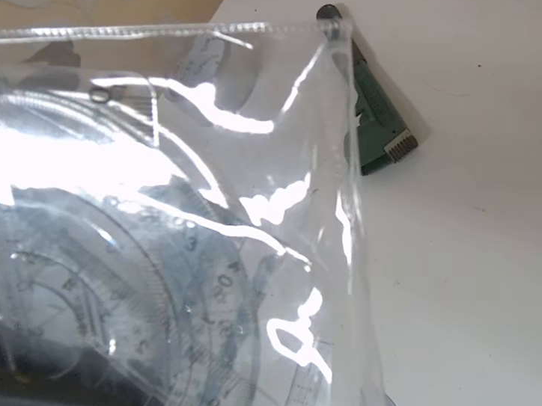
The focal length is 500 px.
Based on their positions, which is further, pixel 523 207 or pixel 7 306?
pixel 523 207

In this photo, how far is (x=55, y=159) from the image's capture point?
0.126m

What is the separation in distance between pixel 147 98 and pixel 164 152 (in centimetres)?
1.1

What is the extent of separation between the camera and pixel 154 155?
0.124 m

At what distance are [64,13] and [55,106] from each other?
0.621 meters

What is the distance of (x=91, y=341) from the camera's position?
0.134 m

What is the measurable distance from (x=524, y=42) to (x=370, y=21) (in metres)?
0.174

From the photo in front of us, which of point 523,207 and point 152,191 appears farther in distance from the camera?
point 523,207

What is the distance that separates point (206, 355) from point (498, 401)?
0.819ft

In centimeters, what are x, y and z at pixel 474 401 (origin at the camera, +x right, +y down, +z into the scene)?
(13.6, 12.4, 31.3)

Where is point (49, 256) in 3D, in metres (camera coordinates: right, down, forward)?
(-0.049, 0.012, 0.132)

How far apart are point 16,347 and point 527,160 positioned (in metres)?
0.344

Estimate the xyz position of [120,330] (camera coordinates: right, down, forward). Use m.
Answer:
(-0.034, 0.029, 0.134)

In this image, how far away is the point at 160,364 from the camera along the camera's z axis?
0.444ft

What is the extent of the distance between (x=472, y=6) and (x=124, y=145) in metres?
0.426

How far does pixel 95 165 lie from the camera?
126 millimetres

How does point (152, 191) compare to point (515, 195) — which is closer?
point (152, 191)

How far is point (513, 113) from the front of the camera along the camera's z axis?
1.244ft

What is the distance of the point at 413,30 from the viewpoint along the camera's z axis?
48.1 cm

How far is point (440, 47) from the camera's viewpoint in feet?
1.483

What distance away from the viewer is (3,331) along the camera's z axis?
13.6 centimetres
